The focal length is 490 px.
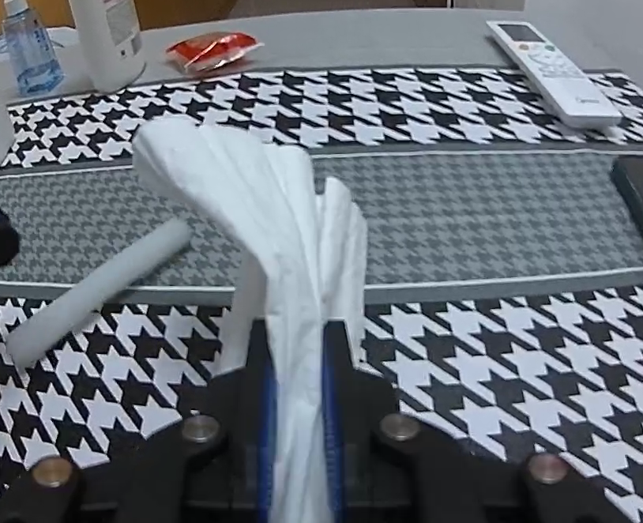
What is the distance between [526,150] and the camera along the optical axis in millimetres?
284

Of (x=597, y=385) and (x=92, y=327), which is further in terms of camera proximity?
(x=92, y=327)

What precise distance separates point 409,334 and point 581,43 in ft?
1.33

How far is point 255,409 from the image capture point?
83 mm

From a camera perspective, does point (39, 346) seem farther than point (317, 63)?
No

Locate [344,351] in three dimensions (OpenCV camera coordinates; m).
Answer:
(0.005, 0.019, 0.100)

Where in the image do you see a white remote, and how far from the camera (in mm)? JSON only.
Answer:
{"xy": [552, 71], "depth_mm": 319}

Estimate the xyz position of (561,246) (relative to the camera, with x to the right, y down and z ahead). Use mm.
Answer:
(122, -5, 225)

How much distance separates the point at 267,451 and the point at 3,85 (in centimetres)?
56.2

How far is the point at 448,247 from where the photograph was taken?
0.23 m

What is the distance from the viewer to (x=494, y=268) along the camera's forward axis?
0.22 m

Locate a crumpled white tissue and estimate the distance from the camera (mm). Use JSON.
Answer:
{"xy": [288, 209], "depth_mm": 119}

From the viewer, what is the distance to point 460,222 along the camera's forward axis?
24.2 cm

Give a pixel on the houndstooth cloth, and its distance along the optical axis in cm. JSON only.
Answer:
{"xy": [493, 344], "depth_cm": 19.1}

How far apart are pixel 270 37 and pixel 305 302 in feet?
1.34

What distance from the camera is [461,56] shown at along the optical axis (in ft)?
1.28

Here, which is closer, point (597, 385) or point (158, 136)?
point (158, 136)

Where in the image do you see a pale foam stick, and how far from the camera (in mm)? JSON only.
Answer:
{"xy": [103, 292], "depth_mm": 212}

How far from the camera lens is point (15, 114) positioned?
0.38 m

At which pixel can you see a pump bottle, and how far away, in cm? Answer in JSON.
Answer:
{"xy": [100, 4], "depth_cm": 32.8}

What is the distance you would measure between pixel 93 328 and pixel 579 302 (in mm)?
223

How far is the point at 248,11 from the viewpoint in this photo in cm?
282.1

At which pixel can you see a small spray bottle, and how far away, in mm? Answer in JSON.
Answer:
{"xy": [28, 43], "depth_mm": 376}
